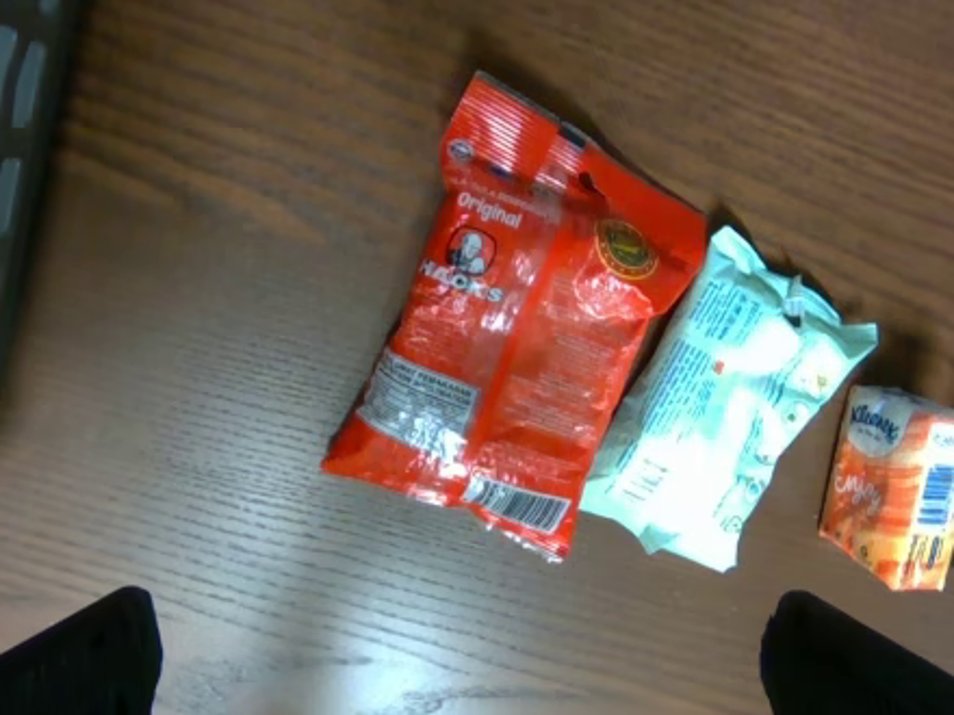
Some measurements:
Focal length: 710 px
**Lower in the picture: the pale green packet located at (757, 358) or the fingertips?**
the fingertips

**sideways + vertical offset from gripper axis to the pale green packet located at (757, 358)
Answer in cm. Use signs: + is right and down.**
(+12.2, +4.5)

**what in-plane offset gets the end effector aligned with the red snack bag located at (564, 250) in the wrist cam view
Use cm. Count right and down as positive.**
(+4.1, -0.1)

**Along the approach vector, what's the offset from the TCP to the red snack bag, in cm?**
18.4

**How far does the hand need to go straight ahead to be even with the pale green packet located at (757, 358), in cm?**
18.8

